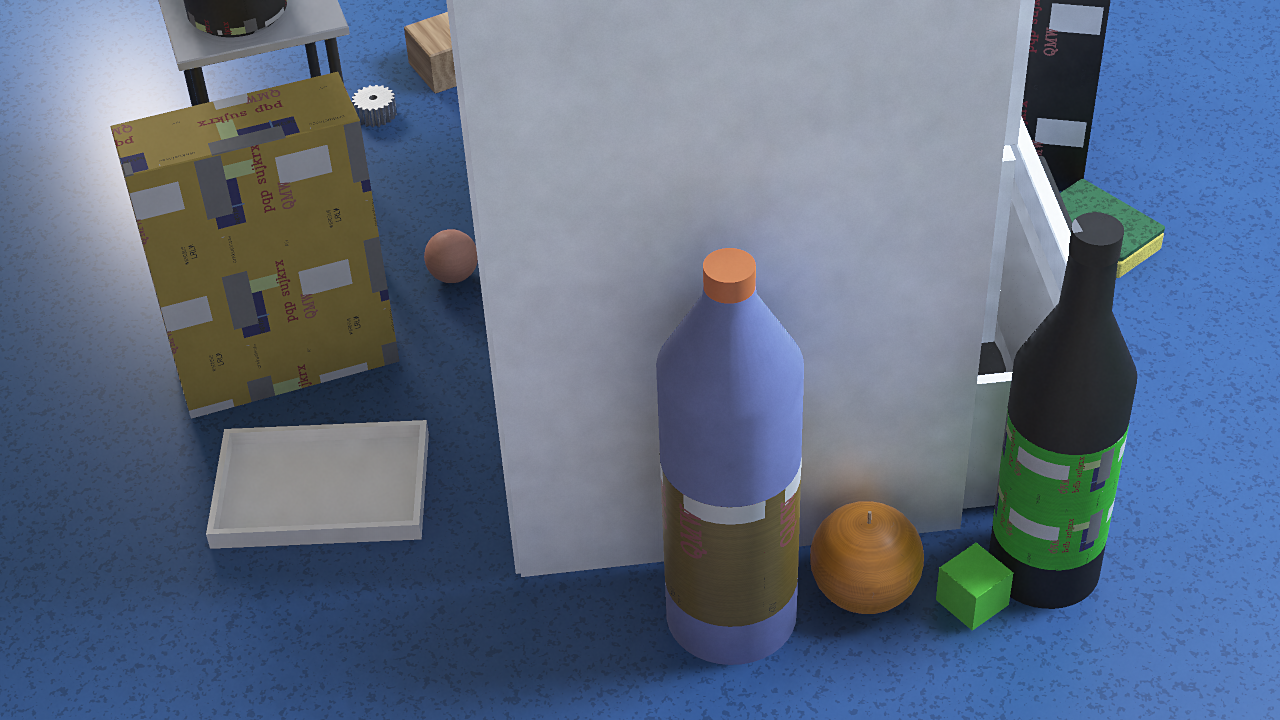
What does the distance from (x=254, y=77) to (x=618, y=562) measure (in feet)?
2.233

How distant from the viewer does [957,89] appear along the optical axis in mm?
1127

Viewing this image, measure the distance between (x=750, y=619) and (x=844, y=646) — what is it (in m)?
0.078

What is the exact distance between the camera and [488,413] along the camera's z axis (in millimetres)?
1490

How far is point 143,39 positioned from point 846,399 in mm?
891

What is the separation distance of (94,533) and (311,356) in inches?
8.11

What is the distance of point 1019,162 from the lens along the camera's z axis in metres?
1.445

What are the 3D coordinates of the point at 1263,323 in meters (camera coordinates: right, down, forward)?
(0.480, -0.028, 1.531)

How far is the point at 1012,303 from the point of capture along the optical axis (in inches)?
58.13

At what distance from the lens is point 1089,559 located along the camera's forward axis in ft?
4.302

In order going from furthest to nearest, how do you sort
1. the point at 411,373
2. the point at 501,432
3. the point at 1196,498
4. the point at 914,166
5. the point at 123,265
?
the point at 123,265
the point at 411,373
the point at 1196,498
the point at 501,432
the point at 914,166

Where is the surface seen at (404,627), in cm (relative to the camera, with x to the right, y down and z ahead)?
(-15.9, 18.1, 134.5)

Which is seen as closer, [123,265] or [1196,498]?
[1196,498]

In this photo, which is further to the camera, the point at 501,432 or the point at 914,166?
the point at 501,432

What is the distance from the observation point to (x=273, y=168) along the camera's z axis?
137.4 cm

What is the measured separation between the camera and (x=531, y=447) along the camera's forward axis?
128.7 cm

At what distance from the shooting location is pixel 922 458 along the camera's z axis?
1.337 meters

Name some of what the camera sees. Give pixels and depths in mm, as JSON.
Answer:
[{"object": "ball", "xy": [451, 256], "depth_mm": 1568}, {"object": "bottle", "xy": [730, 469], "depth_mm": 1182}]
